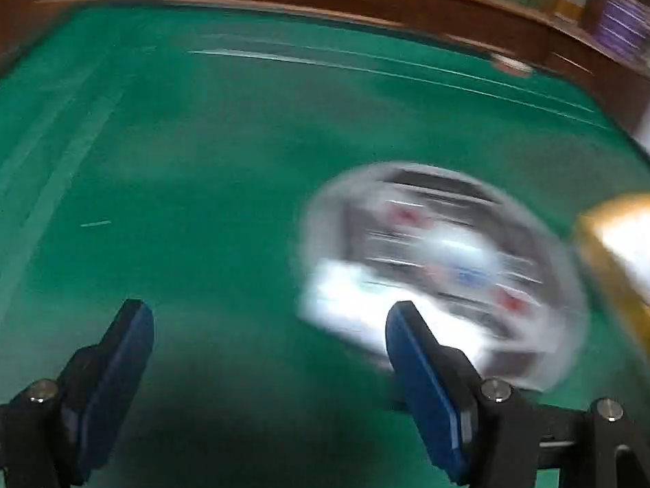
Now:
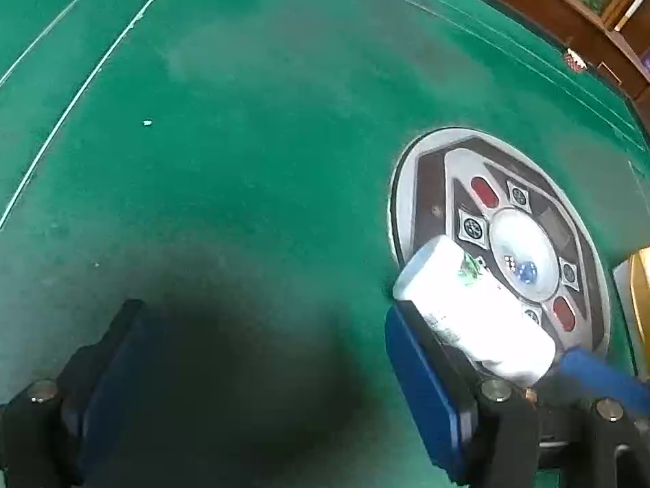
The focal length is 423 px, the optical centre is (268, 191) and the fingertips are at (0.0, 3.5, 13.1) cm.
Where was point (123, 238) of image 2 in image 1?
[91, 313]
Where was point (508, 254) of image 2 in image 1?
[443, 266]
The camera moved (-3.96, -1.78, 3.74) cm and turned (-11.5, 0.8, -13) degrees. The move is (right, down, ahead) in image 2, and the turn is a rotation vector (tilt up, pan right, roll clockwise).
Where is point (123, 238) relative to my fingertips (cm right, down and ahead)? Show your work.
Match in image 1: (91, 313)
Lens distortion: too large to triangulate
Estimated depth: about 15.9 cm
Right of the camera: about -5.7 cm
Down from the camera: about 1.8 cm
Offset = (right, down, depth) - fingertips = (-5.7, 1.8, 15.9) - (0.0, 3.5, 13.1) = (-5.7, -1.7, 2.8) cm
Between the fingers? no
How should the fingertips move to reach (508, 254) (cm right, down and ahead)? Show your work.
Match in image 1: (443, 266)
Lens distortion: too large to triangulate
Estimated depth: about 21.8 cm
Right of the camera: about 14.1 cm
Down from the camera: about 3.7 cm
Offset = (right, down, depth) - fingertips = (14.1, 3.7, 21.8) - (0.0, 3.5, 13.1) = (14.1, 0.2, 8.7) cm
Between the fingers? no
